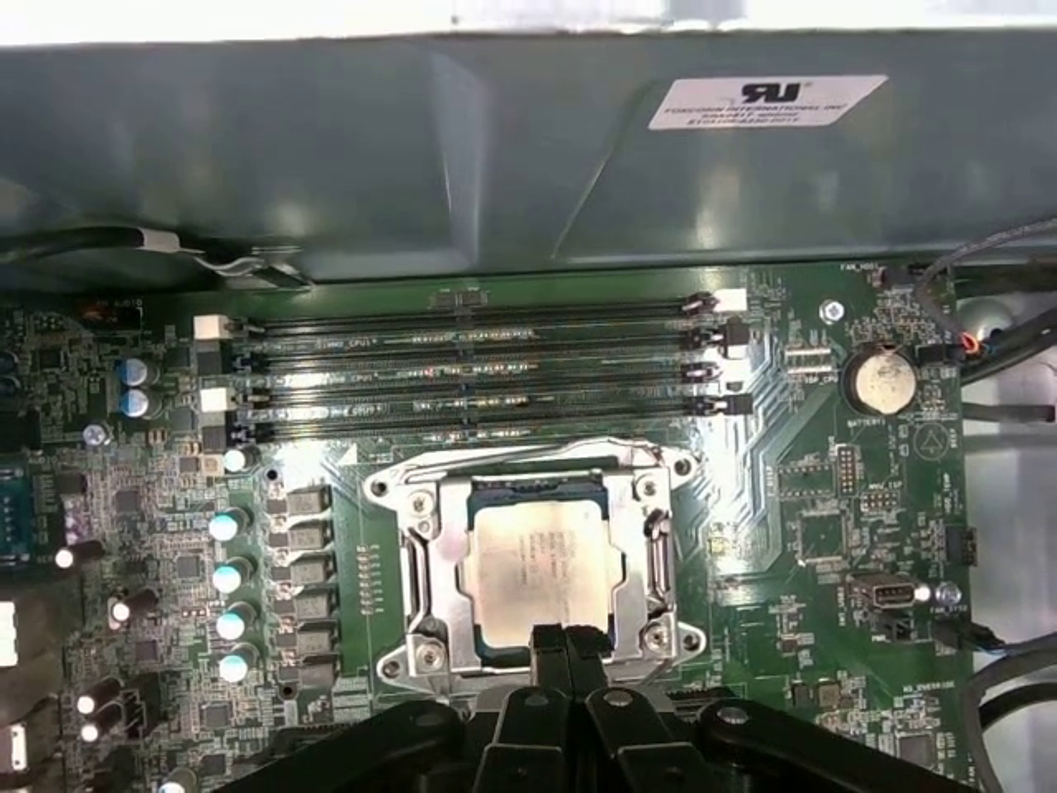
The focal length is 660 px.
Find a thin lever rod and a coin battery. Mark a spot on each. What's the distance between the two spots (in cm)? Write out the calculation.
Thin lever rod: at (544, 451), depth ≈ 20.1 cm
Coin battery: at (879, 380), depth ≈ 20.5 cm
Gap across the image ≈ 10.8 cm
Depth gap = 20.5 − 20.1 = 0.4 cm
Distance = √(gap across the image² + depth gap²) = √(10.8² + 0.4²) = 10.8 cm
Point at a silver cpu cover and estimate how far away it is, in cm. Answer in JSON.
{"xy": [425, 570], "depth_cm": 19.6}
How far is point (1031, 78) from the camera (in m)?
0.093
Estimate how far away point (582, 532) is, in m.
0.196
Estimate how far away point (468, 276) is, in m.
0.202
